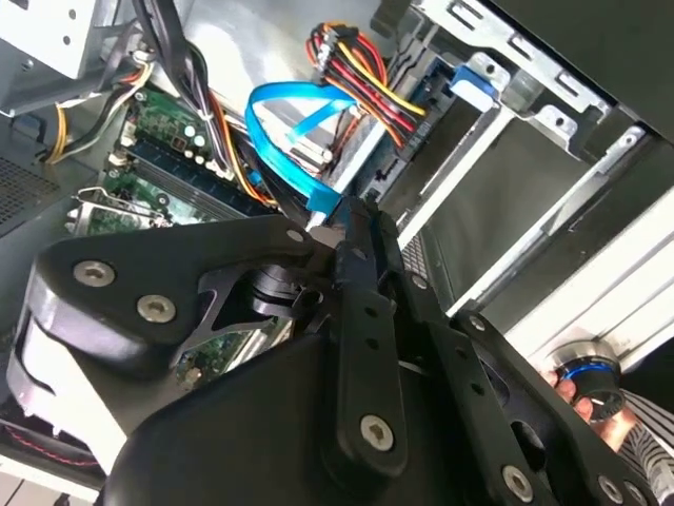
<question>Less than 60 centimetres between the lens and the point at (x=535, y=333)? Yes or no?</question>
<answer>Yes.</answer>
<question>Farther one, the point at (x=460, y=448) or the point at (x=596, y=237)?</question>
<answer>The point at (x=596, y=237).</answer>
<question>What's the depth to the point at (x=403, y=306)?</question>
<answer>About 11.7 centimetres.</answer>
